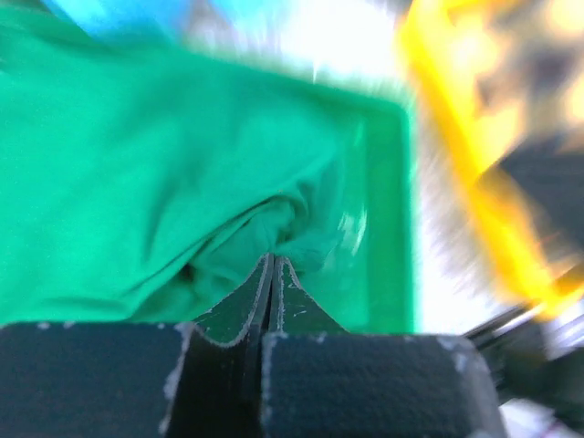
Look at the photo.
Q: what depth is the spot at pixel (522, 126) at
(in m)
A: 0.411 metres
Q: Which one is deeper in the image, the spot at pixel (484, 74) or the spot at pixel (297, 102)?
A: the spot at pixel (484, 74)
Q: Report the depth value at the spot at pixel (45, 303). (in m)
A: 0.248 metres
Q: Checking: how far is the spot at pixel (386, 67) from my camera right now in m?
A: 0.405 metres
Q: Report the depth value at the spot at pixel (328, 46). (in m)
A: 0.375 metres
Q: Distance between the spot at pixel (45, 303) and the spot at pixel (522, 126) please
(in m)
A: 0.500 metres
